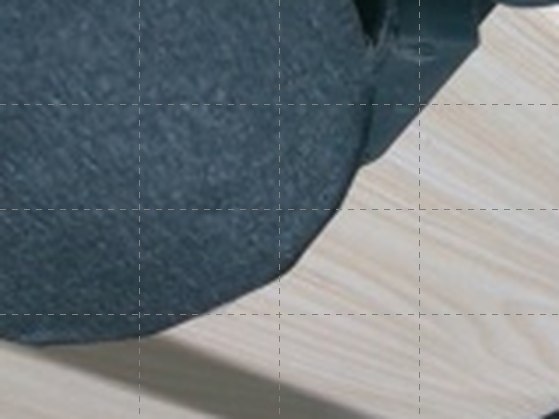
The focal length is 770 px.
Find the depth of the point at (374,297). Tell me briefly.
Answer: The point at (374,297) is at a depth of 32.2 cm.
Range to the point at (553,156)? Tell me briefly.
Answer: The depth at the point at (553,156) is 27.7 cm.
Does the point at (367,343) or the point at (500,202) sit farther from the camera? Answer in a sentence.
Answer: Checking the point at (367,343) against the point at (500,202), the farther from the camera turns out to be the point at (367,343).
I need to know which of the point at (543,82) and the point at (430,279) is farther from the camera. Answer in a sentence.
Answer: Of the point at (543,82) and the point at (430,279), the one sitting further away is the point at (430,279).
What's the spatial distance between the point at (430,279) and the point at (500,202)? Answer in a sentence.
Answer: Between the point at (430,279) and the point at (500,202), the distance is 4.6 cm.
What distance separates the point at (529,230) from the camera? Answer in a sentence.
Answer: The estimated depth of the point at (529,230) from the camera is 30.5 cm.
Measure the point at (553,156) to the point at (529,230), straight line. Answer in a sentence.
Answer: The point at (553,156) and the point at (529,230) sit about 3.8 cm from each other.
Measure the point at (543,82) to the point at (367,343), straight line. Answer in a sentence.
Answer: The distance from the point at (543,82) to the point at (367,343) is 14.3 cm.
